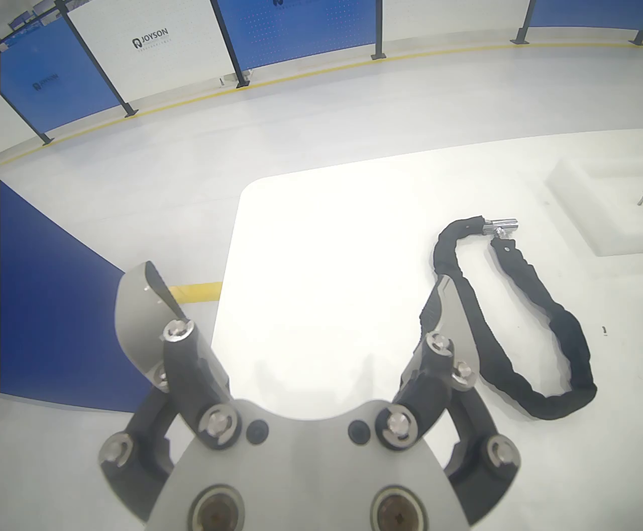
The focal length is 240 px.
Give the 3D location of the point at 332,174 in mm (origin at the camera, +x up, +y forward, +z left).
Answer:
(182, 477, -40)

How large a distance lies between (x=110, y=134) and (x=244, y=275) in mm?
3294

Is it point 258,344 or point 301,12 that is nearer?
point 258,344

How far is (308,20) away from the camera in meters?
2.125

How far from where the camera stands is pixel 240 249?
1.351 feet

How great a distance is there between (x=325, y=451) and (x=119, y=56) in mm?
3538

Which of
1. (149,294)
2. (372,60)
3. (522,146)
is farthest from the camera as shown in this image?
(372,60)

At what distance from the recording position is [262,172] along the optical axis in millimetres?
1617

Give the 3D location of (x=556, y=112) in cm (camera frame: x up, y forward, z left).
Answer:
(108.3, 153.4, -173.3)

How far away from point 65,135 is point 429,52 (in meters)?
4.347

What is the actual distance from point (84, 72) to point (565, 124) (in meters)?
4.281

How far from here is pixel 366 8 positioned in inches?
79.85

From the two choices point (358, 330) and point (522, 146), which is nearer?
point (358, 330)

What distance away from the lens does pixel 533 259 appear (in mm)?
313

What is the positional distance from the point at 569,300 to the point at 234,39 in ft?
10.447

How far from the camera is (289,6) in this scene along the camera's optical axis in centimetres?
203.0

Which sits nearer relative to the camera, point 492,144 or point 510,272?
point 510,272

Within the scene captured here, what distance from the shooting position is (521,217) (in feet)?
1.153

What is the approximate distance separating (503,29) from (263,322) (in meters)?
3.553

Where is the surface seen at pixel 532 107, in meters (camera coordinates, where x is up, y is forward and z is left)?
(1.150, 1.602, -1.604)

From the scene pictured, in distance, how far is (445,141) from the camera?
1.534 meters

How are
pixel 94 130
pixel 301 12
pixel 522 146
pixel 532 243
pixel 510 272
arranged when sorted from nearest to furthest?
pixel 510 272 → pixel 532 243 → pixel 522 146 → pixel 301 12 → pixel 94 130

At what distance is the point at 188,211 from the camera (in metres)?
1.528
